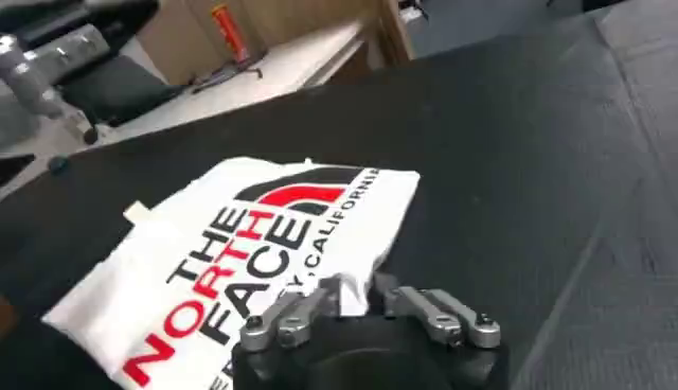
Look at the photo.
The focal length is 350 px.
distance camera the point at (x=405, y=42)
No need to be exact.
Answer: 98 cm
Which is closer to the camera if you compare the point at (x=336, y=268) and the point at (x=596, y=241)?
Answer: the point at (x=596, y=241)
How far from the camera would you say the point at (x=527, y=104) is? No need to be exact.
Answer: 32 cm
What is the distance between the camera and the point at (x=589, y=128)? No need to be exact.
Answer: 26 cm
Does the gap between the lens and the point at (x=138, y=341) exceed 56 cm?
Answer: no
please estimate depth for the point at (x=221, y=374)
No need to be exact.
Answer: 21 cm
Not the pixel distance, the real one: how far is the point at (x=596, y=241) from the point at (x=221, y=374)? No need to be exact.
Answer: 23 cm
